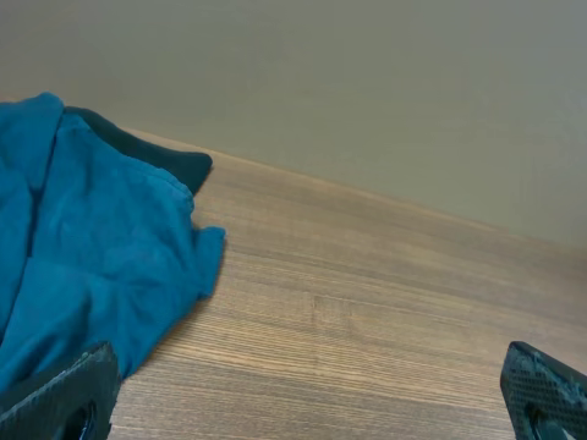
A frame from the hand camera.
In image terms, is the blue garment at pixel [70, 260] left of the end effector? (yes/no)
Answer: Yes
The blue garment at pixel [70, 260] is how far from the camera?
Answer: The blue garment at pixel [70, 260] has a depth from the camera of 311 mm.
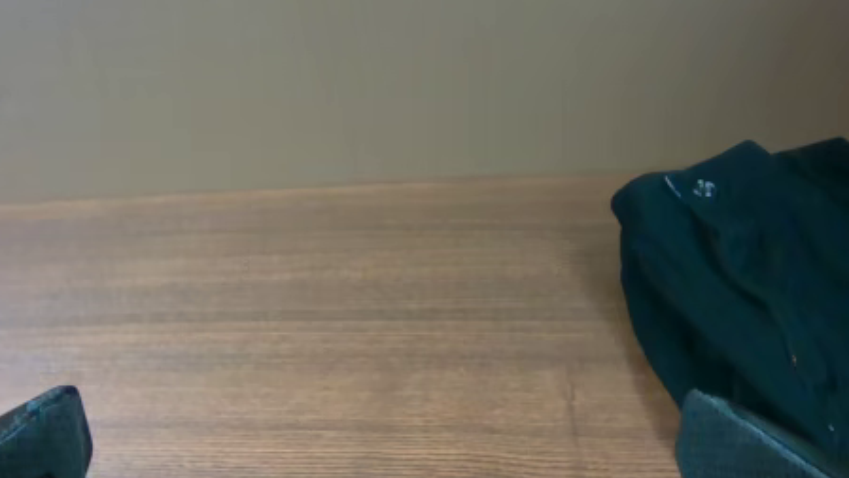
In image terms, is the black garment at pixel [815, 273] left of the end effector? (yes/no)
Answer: No
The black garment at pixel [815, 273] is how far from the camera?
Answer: The black garment at pixel [815, 273] has a depth from the camera of 340 mm.
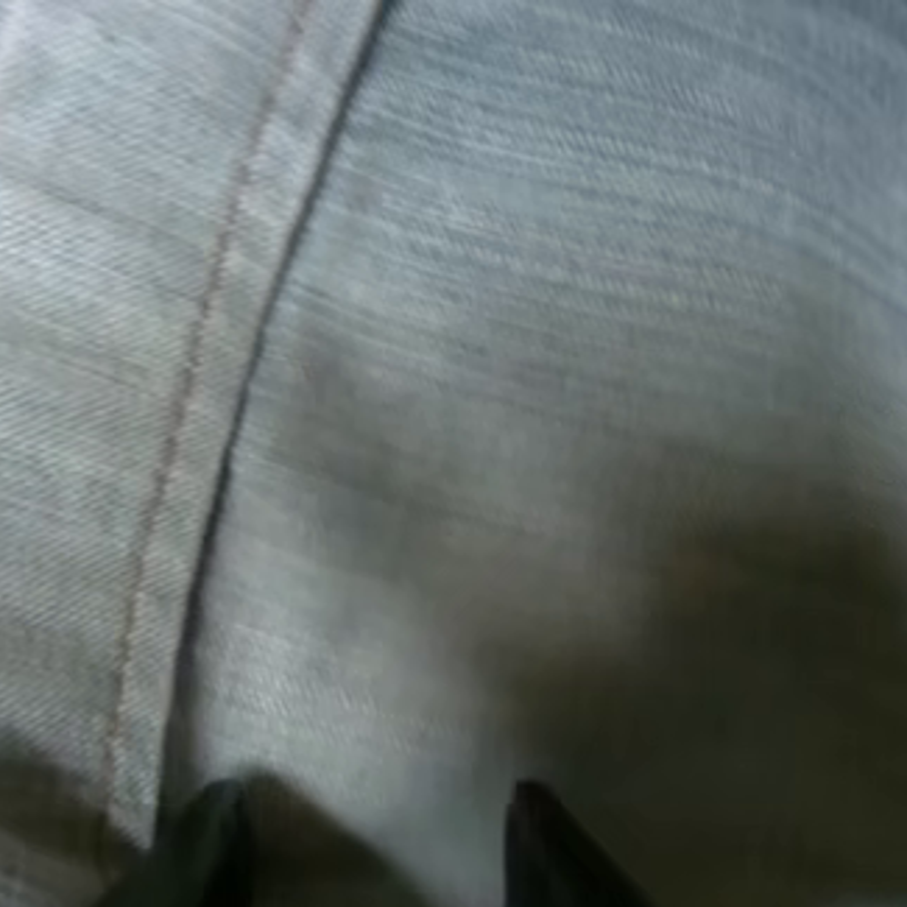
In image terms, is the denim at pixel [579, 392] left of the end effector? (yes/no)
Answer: No
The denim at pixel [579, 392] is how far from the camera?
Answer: The denim at pixel [579, 392] has a depth from the camera of 109 mm.
